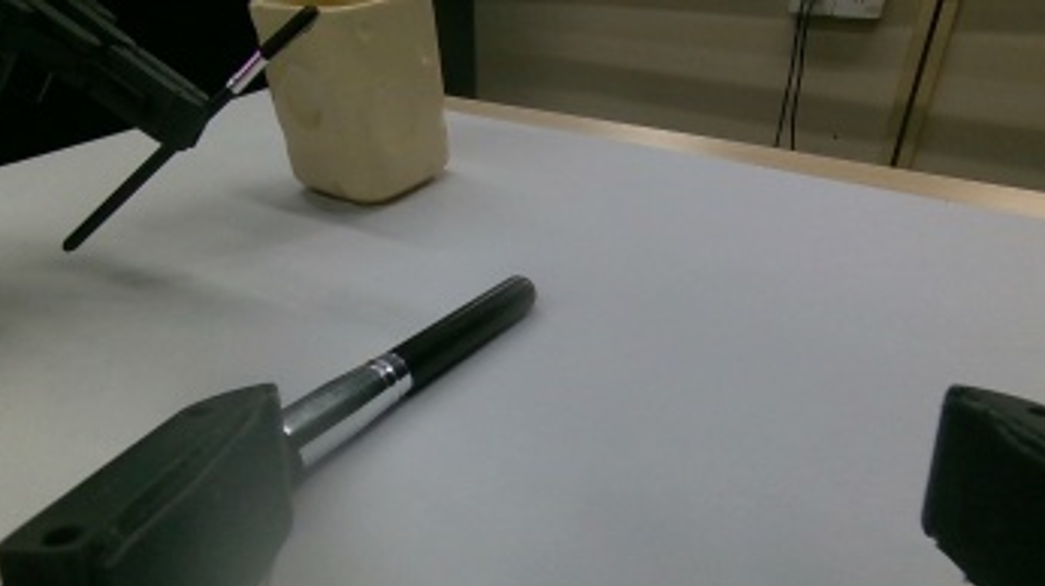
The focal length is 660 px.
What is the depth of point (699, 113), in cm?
149.4
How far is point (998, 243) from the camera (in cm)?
33.1
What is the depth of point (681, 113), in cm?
151.4
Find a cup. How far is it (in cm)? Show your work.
Location: (351, 77)
Edge pixels: (273, 101), (442, 101)
Size in the image = 442 - 273 = 169 px
Actual size ~ 9.7 cm
Depth = focal length * actual size / size in the image = 660 * 9.7 / 169 = 37.9 cm
